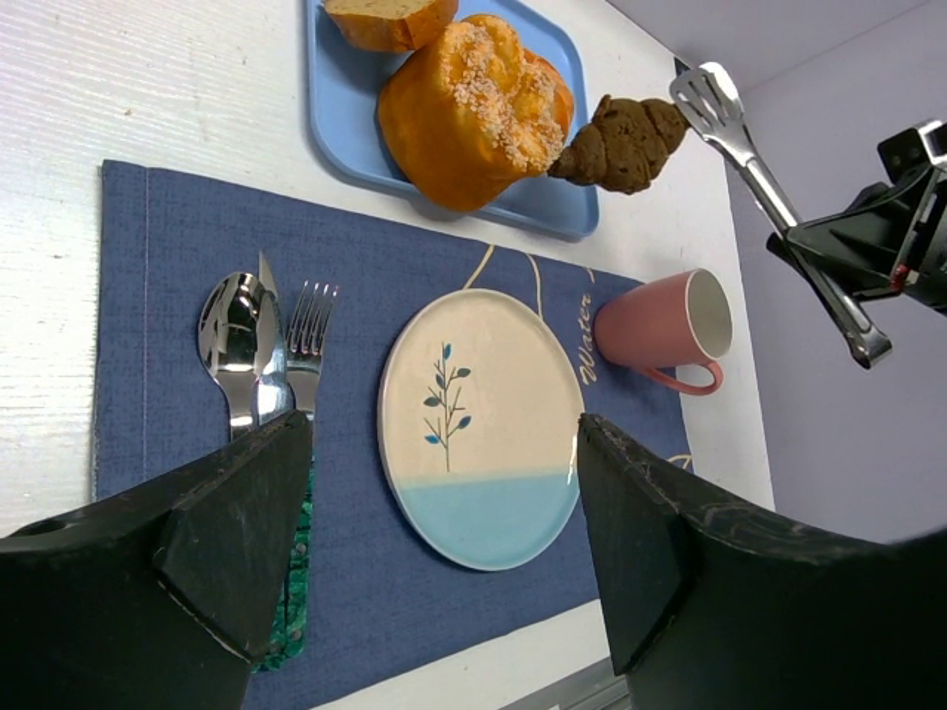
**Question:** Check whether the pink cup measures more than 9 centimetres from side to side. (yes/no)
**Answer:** yes

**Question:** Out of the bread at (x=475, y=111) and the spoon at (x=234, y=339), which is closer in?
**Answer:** the spoon

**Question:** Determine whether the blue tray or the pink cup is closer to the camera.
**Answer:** the blue tray

